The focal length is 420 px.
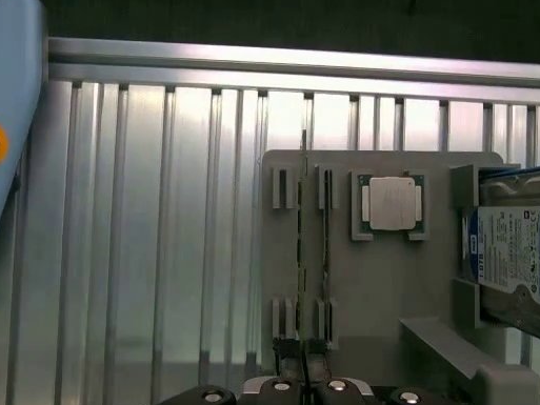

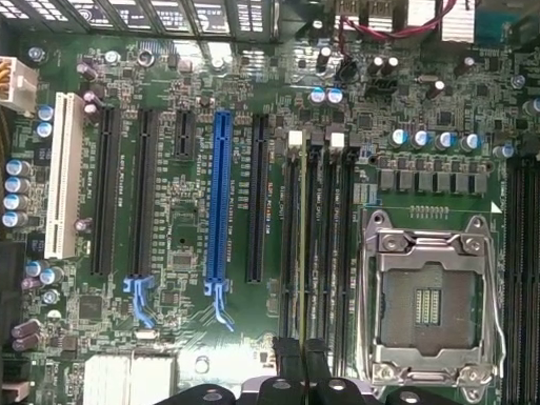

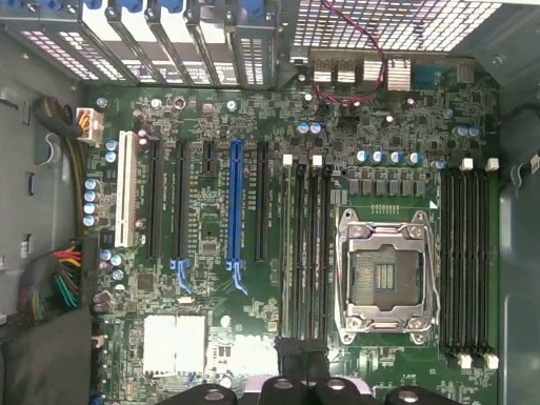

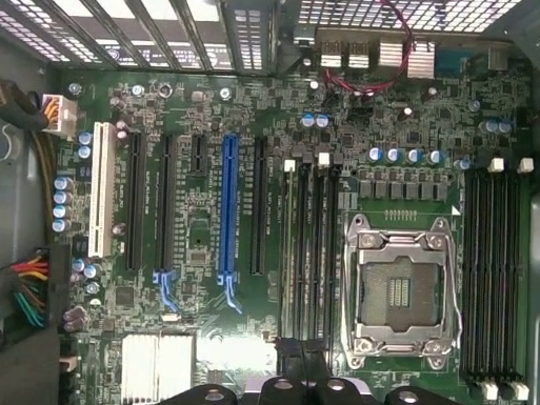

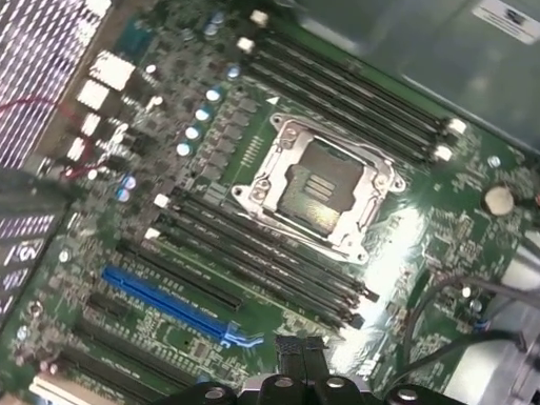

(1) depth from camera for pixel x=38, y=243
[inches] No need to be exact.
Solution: It's about 11 inches away.
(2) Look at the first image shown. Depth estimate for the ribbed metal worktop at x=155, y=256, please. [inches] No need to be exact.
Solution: Around 14 inches.
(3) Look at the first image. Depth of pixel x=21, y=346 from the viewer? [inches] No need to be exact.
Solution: It's 14 inches away.
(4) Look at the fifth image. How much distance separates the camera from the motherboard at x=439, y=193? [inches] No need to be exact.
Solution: The camera is 11 inches from the motherboard at x=439, y=193.
